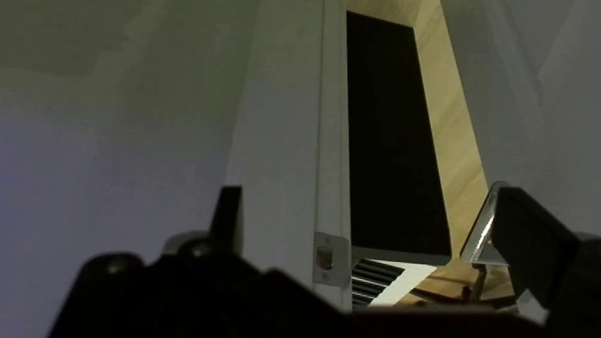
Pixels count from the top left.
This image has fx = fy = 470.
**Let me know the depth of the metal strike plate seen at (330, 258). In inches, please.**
The metal strike plate seen at (330, 258) sits about 18.9 inches away.

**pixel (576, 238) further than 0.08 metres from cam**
yes

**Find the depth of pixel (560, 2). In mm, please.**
Roughly 445 millimetres.

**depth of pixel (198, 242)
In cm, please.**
Roughly 11.6 centimetres from the viewpoint.

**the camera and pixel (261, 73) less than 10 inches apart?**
no

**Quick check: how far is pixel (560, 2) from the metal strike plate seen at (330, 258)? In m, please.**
It comes to 0.329 metres.

